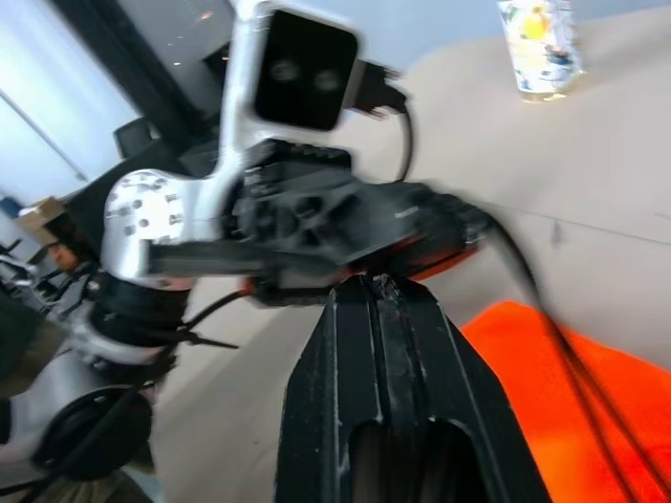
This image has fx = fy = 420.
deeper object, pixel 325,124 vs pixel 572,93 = pixel 572,93
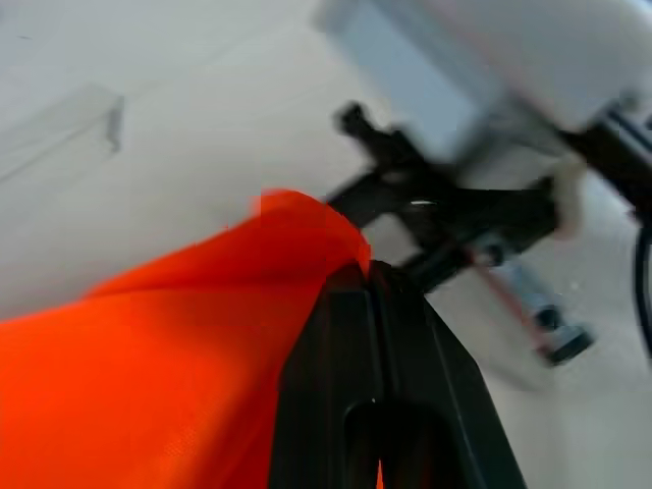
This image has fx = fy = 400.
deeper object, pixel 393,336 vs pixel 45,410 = pixel 45,410
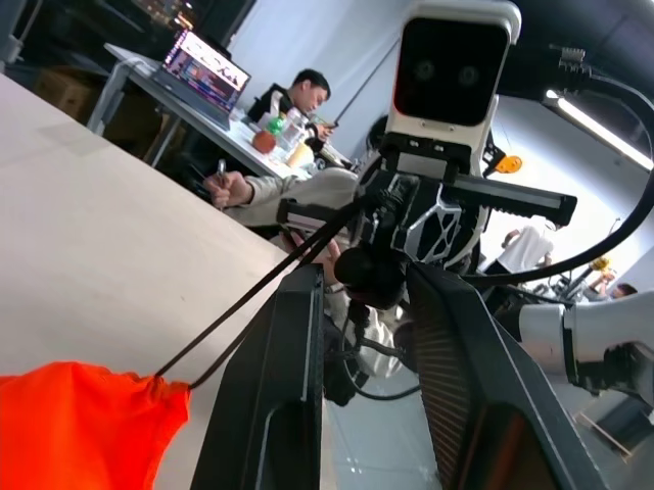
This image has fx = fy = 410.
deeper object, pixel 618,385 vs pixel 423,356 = pixel 618,385
